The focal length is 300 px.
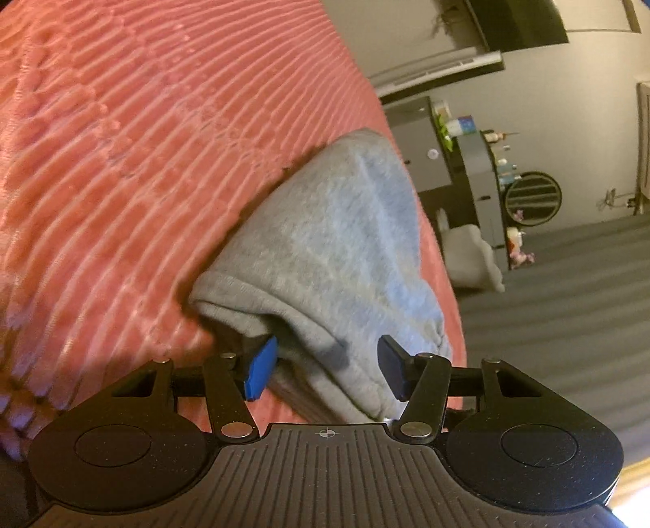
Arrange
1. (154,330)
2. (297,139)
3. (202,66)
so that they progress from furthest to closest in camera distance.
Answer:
(297,139), (202,66), (154,330)

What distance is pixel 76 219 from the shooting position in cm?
10.2

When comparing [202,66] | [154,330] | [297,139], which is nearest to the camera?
[154,330]

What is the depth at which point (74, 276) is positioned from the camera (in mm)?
100

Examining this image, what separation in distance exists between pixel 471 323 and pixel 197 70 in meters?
1.862

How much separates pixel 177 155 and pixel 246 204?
6.3 cm

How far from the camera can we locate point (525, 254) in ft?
6.067

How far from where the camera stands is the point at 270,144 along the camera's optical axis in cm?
23.8

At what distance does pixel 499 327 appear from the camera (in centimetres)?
158.0

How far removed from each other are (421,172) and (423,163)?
51 millimetres

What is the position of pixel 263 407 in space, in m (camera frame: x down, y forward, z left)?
(0.089, 0.190, 0.045)

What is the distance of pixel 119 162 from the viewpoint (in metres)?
0.122

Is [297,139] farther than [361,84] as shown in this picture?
No

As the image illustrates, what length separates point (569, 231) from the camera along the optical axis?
1.748 metres

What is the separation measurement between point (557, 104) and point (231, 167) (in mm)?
1978

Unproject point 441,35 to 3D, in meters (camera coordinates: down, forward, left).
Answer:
(-1.354, 1.224, -0.626)

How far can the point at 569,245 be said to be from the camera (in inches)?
65.63

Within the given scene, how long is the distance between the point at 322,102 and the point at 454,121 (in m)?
1.519

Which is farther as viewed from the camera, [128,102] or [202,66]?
[202,66]

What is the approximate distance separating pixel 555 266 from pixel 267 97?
2100mm

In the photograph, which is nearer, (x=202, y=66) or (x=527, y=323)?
(x=202, y=66)

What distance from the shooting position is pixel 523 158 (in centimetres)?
153.5

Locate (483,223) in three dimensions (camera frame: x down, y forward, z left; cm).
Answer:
(-30.4, 158.3, -88.7)
